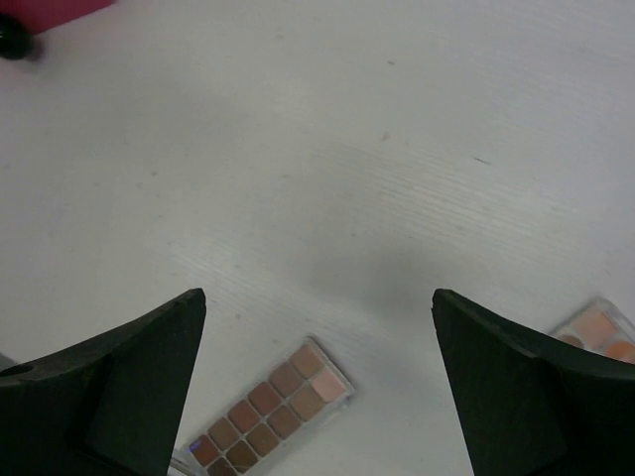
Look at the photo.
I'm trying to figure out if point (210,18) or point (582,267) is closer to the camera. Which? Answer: point (582,267)
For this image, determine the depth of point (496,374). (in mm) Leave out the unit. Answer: 96
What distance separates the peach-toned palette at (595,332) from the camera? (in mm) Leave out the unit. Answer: 231
